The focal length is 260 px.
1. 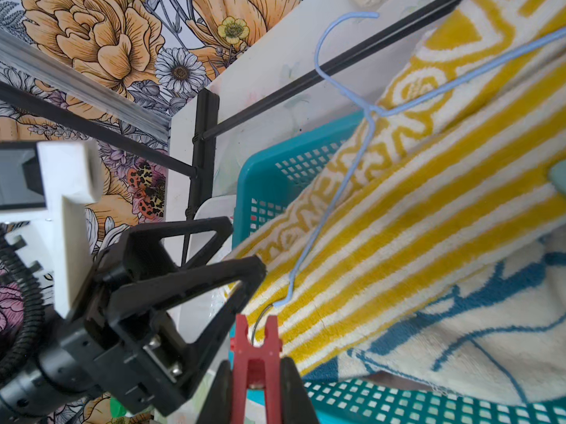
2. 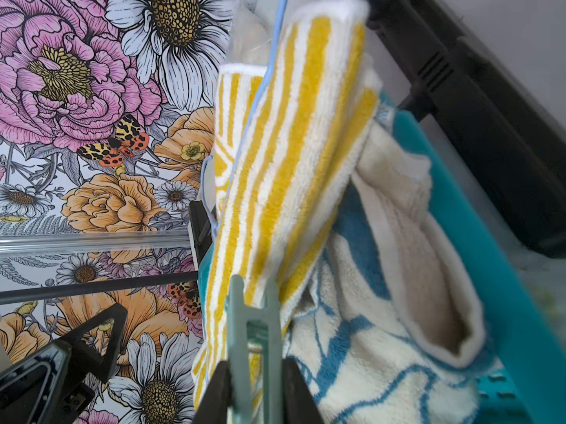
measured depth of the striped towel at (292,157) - 12.2 cm
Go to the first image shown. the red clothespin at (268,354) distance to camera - 8.5 cm
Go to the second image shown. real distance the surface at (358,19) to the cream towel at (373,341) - 15.1 cm
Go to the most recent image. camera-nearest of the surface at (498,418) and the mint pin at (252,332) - The mint pin at (252,332)
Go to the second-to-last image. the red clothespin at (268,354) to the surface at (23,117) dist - 72.2 cm
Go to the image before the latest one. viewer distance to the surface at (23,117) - 50.3 cm
